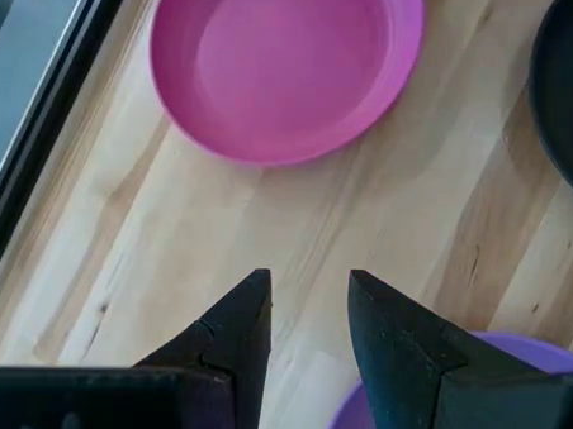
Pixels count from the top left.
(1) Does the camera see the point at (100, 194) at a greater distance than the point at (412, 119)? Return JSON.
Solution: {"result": true}
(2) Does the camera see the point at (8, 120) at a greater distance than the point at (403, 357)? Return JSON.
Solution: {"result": true}
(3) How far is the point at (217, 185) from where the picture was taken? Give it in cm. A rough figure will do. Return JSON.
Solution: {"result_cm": 31}
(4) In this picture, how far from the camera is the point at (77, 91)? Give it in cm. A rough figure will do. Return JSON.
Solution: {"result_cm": 35}
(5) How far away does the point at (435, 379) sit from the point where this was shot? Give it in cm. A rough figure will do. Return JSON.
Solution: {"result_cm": 6}
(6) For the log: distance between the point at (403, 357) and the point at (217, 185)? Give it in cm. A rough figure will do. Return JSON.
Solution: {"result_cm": 25}
